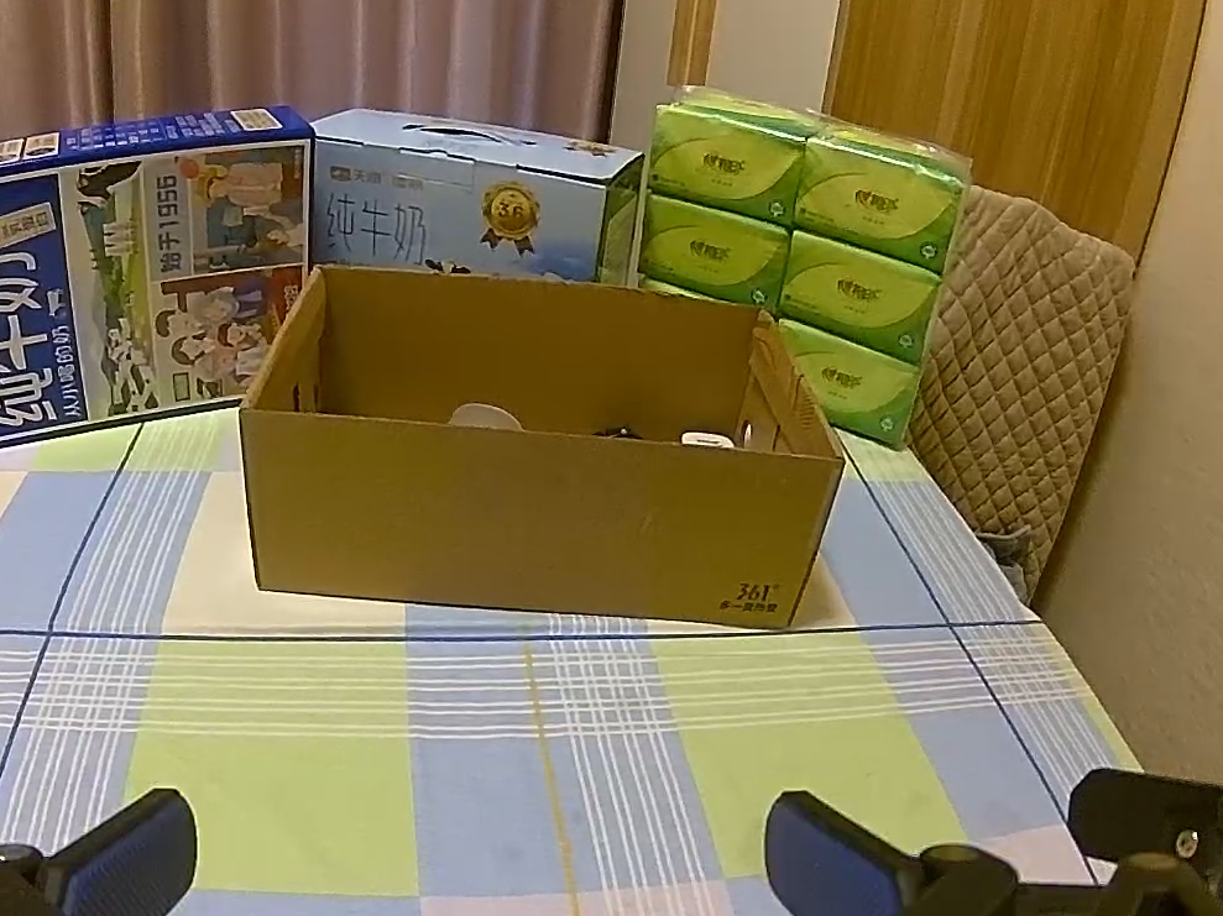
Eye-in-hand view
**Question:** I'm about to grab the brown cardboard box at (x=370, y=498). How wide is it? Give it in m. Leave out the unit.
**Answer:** 0.32

